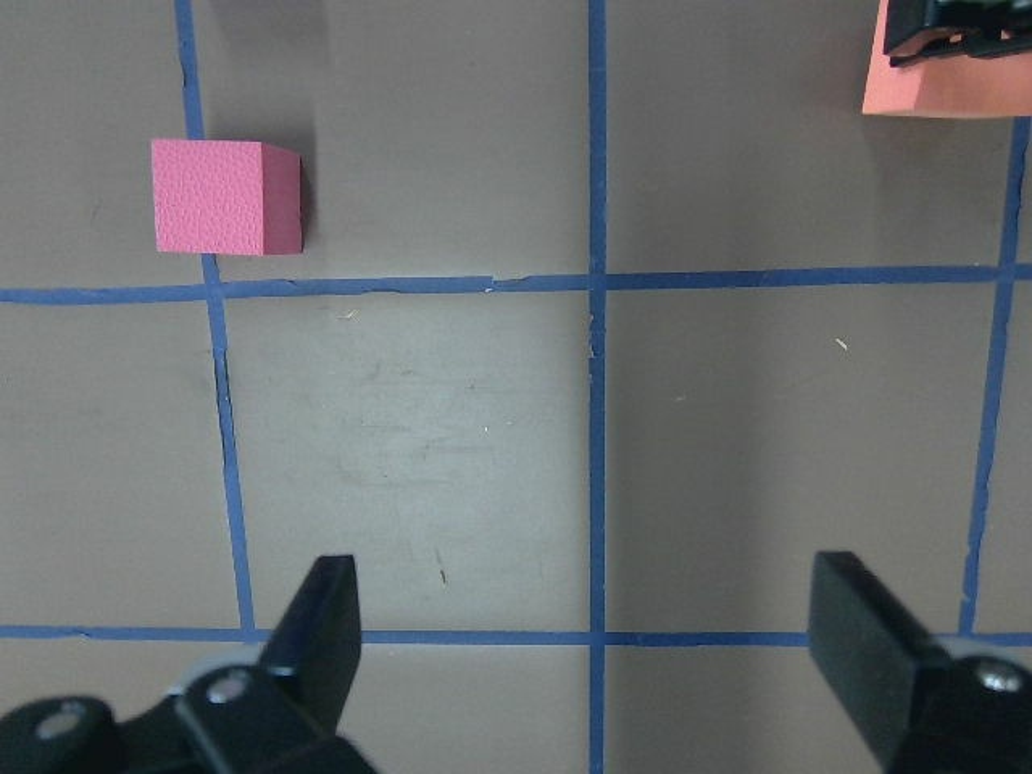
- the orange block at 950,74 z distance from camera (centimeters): 36
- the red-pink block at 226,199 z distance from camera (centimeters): 40
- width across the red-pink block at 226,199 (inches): 3
